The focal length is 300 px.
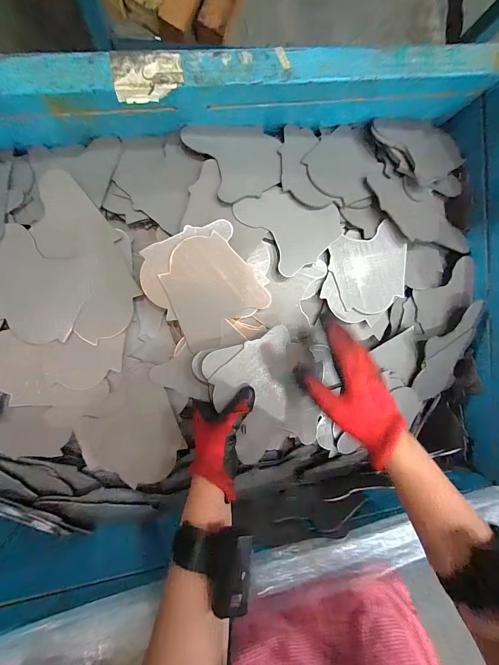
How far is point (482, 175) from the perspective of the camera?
472mm

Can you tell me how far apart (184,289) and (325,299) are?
20.9 cm

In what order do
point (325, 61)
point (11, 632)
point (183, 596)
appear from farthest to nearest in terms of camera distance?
point (11, 632) > point (325, 61) > point (183, 596)

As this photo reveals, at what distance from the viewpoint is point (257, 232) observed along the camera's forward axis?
0.42 metres

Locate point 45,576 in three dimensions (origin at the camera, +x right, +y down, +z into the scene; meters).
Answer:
(-0.326, 0.391, 0.475)

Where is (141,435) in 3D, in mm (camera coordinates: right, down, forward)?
(-151, 144, 416)

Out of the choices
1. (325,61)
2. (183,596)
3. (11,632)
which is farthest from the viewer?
(11,632)

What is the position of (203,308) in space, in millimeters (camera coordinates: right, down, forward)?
(-63, -33, 406)

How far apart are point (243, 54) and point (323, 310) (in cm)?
33.9

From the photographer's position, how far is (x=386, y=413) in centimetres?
31.4

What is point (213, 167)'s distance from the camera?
0.41m

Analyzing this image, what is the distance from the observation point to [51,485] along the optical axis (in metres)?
0.46

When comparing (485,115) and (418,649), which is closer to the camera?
(418,649)

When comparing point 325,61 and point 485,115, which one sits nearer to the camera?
point 325,61

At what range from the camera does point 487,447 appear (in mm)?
528

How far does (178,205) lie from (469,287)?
0.49 metres

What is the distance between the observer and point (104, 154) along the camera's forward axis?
0.42 m

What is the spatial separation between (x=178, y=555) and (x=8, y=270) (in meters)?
0.40

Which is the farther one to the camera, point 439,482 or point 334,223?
point 334,223

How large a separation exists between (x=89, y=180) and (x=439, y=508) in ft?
1.82

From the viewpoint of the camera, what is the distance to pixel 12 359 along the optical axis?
0.39 meters

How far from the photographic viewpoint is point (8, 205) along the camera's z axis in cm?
39.5

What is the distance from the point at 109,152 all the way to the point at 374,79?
1.215ft
